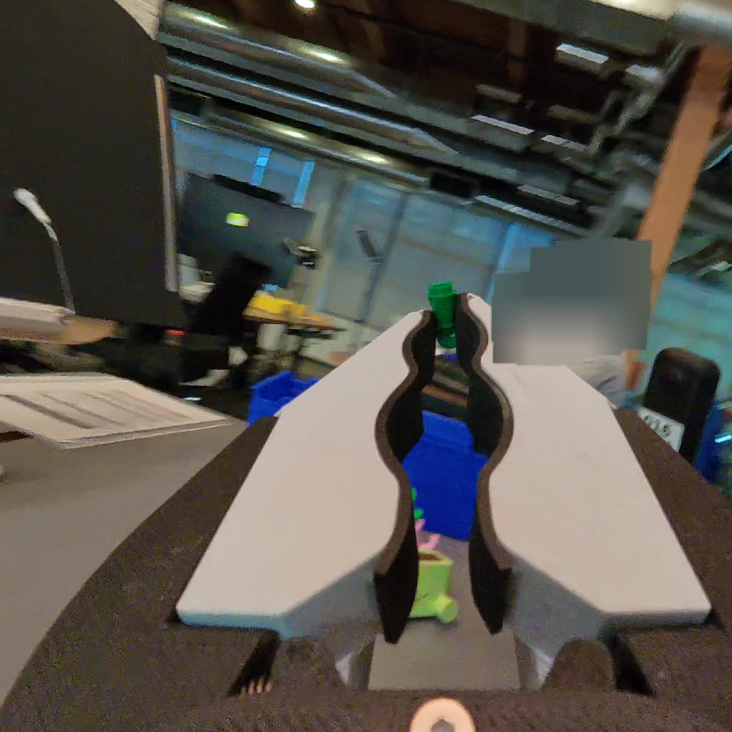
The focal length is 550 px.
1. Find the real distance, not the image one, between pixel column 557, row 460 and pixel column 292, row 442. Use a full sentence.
The segment joining pixel column 557, row 460 and pixel column 292, row 442 has a length of 0.04 metres.
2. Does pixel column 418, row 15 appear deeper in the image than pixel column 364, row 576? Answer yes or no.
Yes
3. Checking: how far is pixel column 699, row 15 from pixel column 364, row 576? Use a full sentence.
Between pixel column 699, row 15 and pixel column 364, row 576, the distance is 3.14 metres.
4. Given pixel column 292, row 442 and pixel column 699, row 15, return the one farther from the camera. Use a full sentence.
Of pixel column 292, row 442 and pixel column 699, row 15, the more remote from the camera is pixel column 699, row 15.
